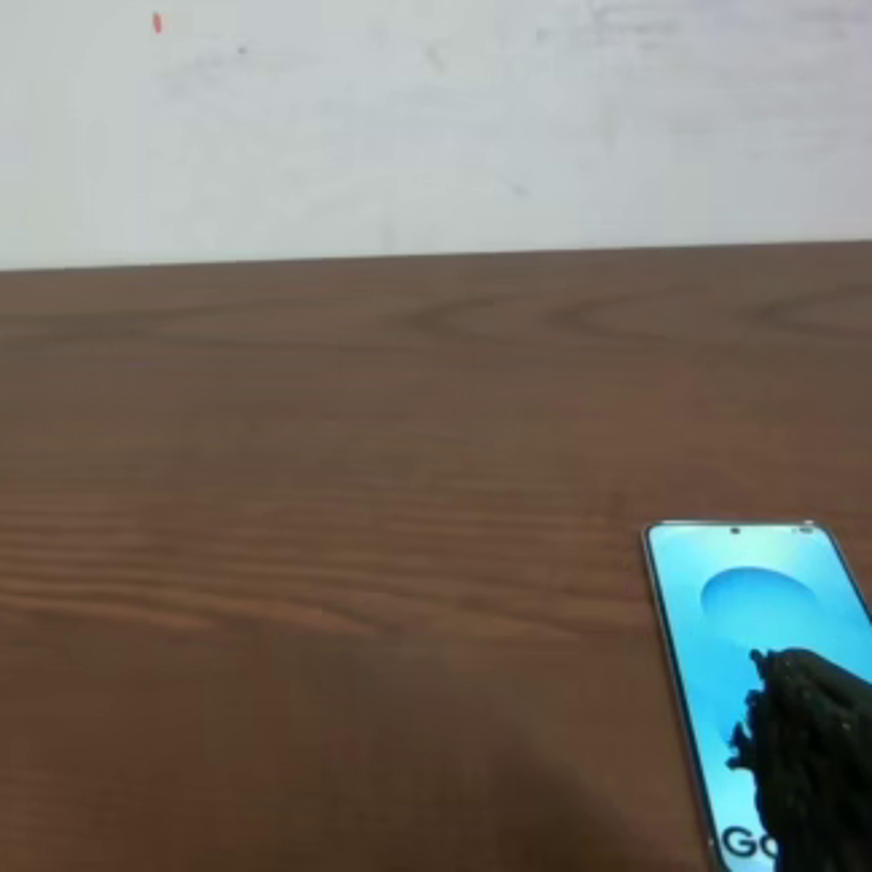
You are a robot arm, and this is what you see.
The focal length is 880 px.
the phone seen at x=755, y=578 distance (gripper tips): 28.0 cm
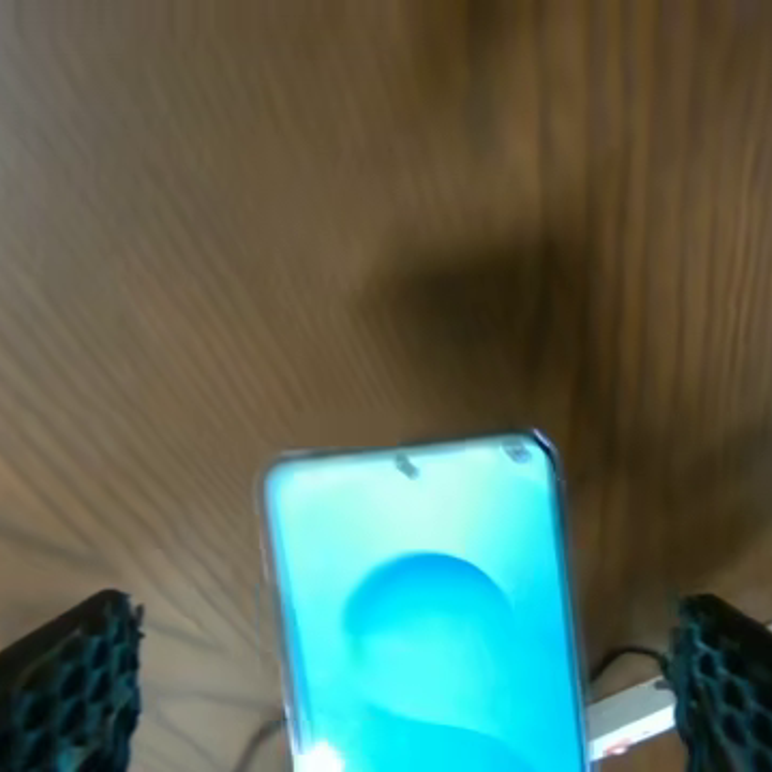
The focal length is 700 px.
the phone seen at x=432, y=678 distance (gripper tips): 7.5 cm
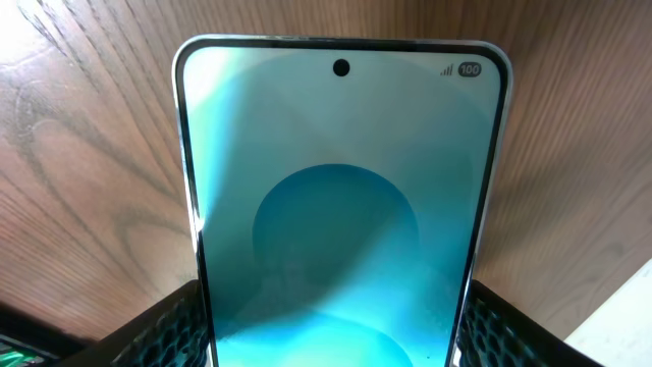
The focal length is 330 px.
the phone seen at x=340, y=130 distance (gripper tips): 5.0 cm
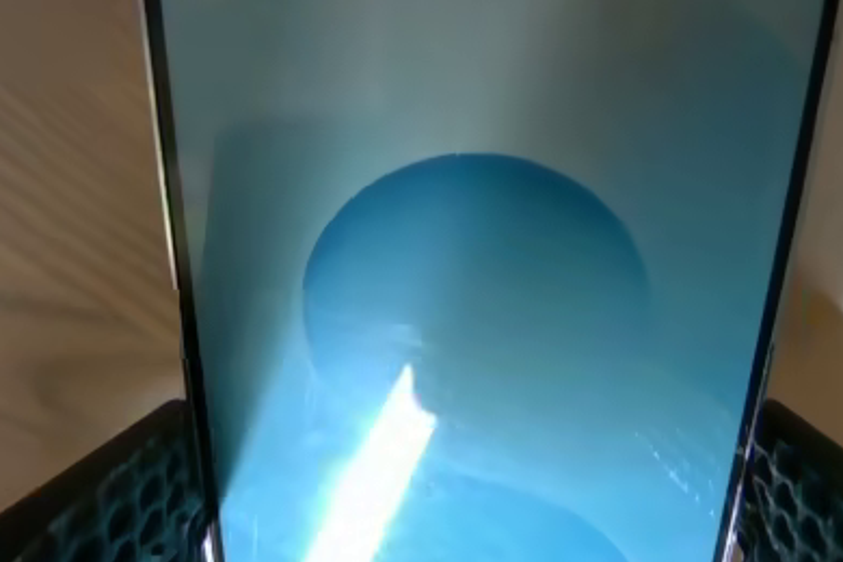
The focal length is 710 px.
the phone seen at x=487, y=83 distance (gripper tips): 5.0 cm
